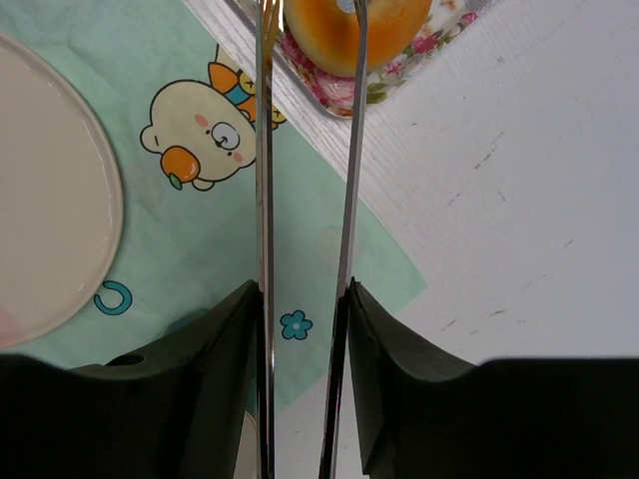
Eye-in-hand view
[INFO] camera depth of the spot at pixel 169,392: 0.059 meters.
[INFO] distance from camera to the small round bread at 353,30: 0.218 meters.
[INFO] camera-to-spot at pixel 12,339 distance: 0.270 meters.
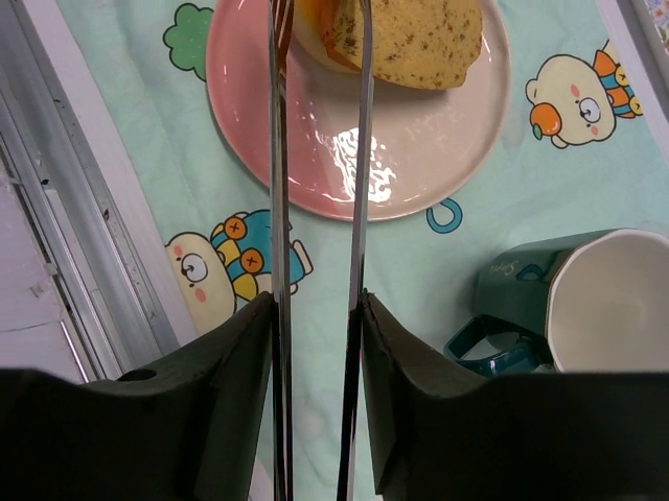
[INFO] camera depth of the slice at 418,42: 0.239 meters.
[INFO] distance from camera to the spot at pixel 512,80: 0.296 meters.
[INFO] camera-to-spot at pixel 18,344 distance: 0.260 meters.
